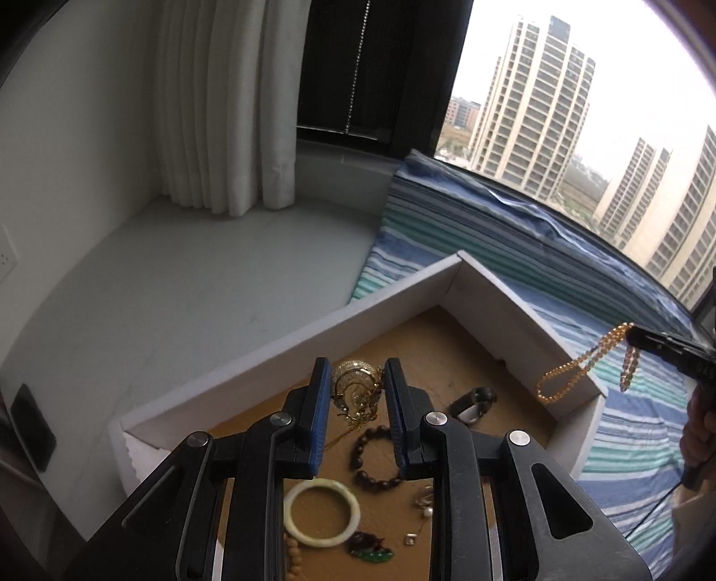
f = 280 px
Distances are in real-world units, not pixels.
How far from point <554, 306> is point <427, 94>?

53.8 centimeters

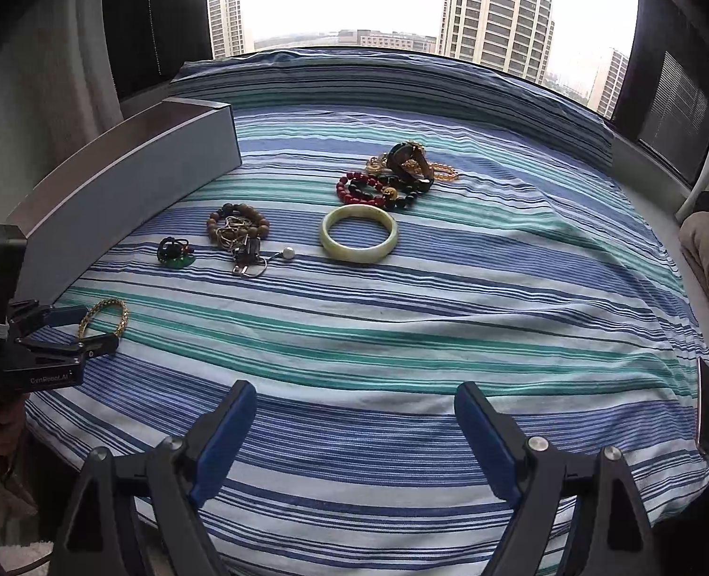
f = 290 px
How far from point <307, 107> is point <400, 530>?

69.8 centimeters

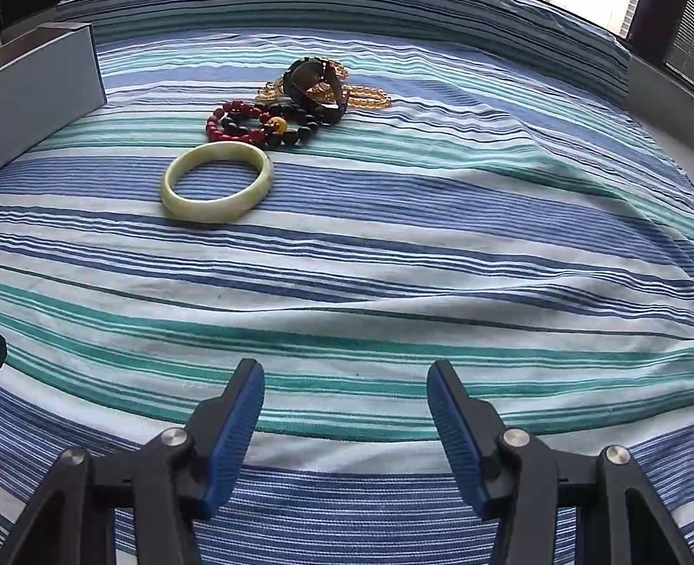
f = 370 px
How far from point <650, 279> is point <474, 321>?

18.0 centimeters

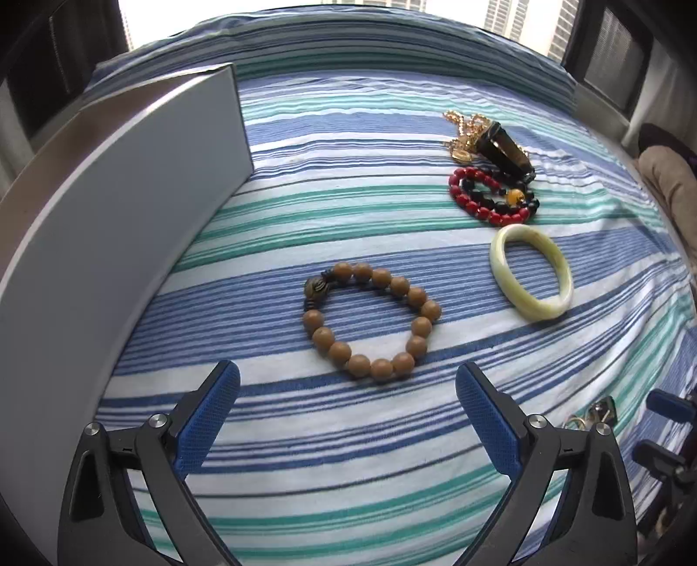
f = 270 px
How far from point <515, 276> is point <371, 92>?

30.5 centimeters

